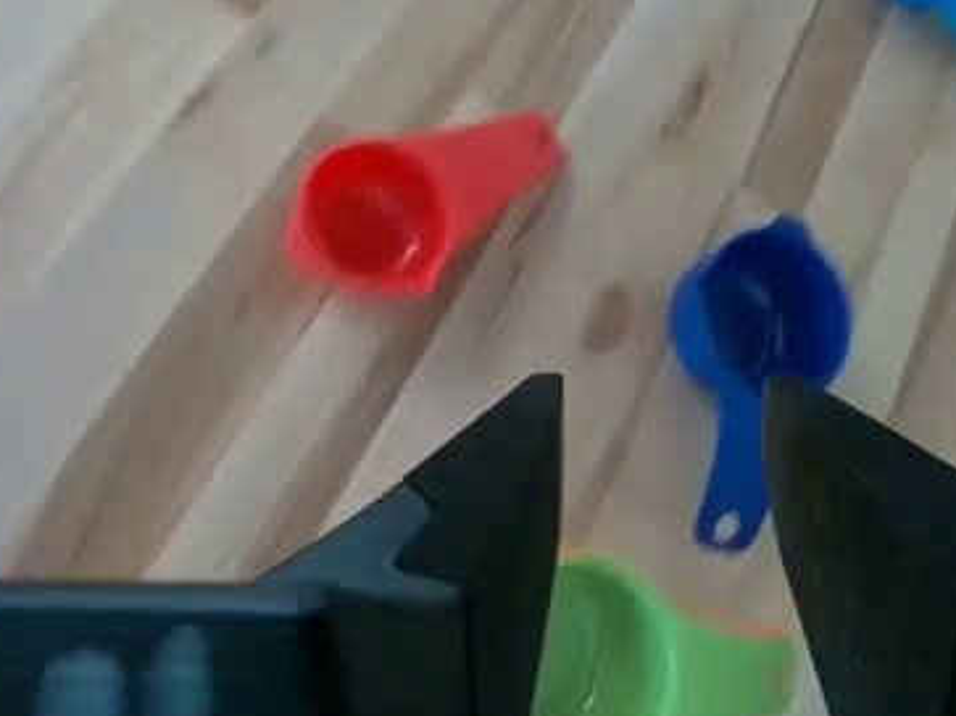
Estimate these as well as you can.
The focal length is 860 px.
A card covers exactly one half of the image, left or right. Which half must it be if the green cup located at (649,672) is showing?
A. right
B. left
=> B
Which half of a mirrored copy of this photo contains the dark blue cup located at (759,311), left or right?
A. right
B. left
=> B
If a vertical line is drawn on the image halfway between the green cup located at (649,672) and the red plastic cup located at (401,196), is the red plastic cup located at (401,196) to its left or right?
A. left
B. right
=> A
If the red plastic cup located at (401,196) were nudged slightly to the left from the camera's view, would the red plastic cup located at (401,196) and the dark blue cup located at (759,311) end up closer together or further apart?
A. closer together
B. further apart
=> B
